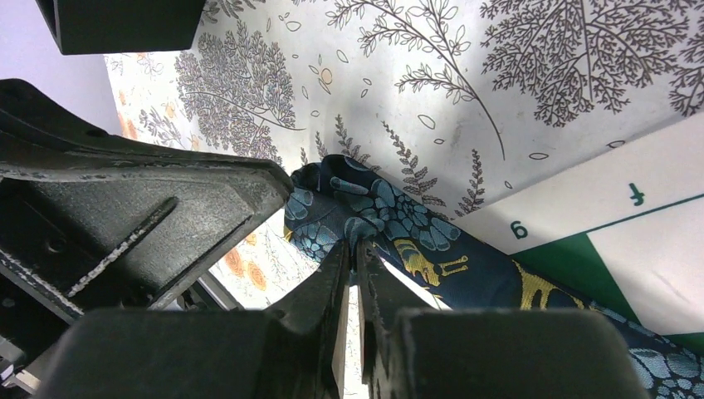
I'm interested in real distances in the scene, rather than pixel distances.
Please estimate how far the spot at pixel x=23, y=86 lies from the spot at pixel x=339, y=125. A straight line from the spot at pixel x=23, y=86 to the spot at pixel x=339, y=125 would be 5 in long.
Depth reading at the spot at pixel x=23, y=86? The camera is separated from the spot at pixel x=23, y=86 by 5 in.
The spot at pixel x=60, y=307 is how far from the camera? The spot at pixel x=60, y=307 lies at roughly 5 in from the camera.
